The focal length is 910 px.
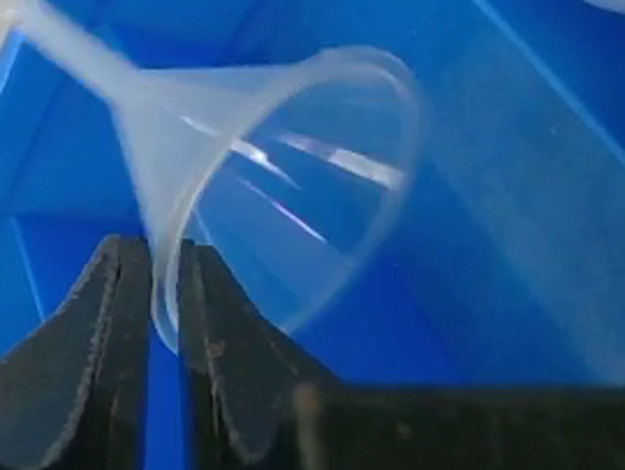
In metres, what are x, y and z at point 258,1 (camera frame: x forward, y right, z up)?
(0.277, -0.017, 0.072)

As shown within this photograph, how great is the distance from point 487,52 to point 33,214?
0.531 ft

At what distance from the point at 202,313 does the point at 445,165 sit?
0.14 metres

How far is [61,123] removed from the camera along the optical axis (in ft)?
0.92

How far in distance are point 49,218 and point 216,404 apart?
239mm

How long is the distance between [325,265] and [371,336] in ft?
0.11

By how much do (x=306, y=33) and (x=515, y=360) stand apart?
118mm

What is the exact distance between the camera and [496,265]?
8.78 inches

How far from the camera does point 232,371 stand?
93 mm

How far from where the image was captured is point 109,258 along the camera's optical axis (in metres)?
0.14

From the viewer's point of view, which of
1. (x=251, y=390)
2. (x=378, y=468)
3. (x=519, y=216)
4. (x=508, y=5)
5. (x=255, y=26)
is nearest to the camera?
(x=378, y=468)

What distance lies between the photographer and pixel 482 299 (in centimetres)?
22.5

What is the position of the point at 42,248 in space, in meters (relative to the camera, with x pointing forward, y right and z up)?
(0.298, -0.091, -0.005)

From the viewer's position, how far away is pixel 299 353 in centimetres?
10.2

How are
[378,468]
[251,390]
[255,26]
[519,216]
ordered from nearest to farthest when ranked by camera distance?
[378,468], [251,390], [519,216], [255,26]

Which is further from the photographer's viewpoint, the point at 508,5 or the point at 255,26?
the point at 255,26

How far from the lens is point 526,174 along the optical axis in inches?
8.57

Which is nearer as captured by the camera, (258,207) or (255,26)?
(258,207)

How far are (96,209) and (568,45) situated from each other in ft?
0.65

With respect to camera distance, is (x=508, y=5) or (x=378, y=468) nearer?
(x=378, y=468)

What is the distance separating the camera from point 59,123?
0.914 feet

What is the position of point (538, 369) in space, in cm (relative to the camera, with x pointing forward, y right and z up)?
(21.3, 4.9, -2.9)

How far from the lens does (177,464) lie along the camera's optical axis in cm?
26.5
